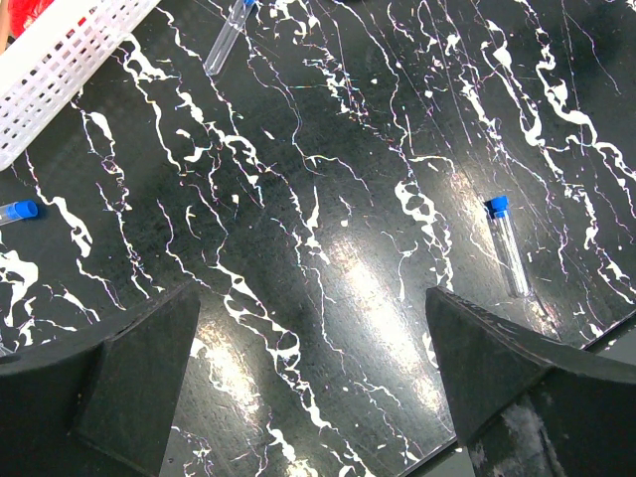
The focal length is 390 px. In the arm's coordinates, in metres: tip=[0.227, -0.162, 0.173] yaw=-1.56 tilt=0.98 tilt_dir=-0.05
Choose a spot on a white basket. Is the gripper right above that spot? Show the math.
White basket: at (58, 54)
Going straight down, the gripper lands at: (295, 287)
Offset right in the image ≈ -0.152 m
Offset up in the image ≈ 0.140 m
Image right, in the arm's axes = (cos(yaw), sin(yaw)) = (cos(-1.56), sin(-1.56)) = (0.011, -1.000)
Image up, in the arm's axes = (-sin(yaw), cos(yaw)) = (1.000, 0.011)
Move = offset right × image right + offset up × image up = -0.152 × (0.011, -1.000) + 0.140 × (1.000, 0.011) = (0.138, 0.154) m
New position = tip + move = (0.227, -0.162) + (0.138, 0.154) = (0.365, -0.008) m
Length of the move = √(0.138² + 0.154²) = 0.207 m
Lined up (within 0.02 m)? 0.207 ≥ 0.02, so no
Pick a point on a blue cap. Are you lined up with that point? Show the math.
Blue cap: at (25, 209)
Going straight down, the gripper lands at: (295, 287)
Offset right in the image ≈ -0.203 m
Offset up in the image ≈ 0.055 m
Image right, in the arm's axes = (cos(yaw), sin(yaw)) = (cos(-1.56), sin(-1.56)) = (0.011, -1.000)
Image up, in the arm's axes = (-sin(yaw), cos(yaw)) = (1.000, 0.011)
Move = offset right × image right + offset up × image up = -0.203 × (0.011, -1.000) + 0.055 × (1.000, 0.011) = (0.053, 0.204) m
New position = tip + move = (0.227, -0.162) + (0.053, 0.204) = (0.280, 0.042) m
Length of the move = √(0.053² + 0.204²) = 0.211 m
Lined up (within 0.02 m)? 0.211 ≥ 0.02, so no
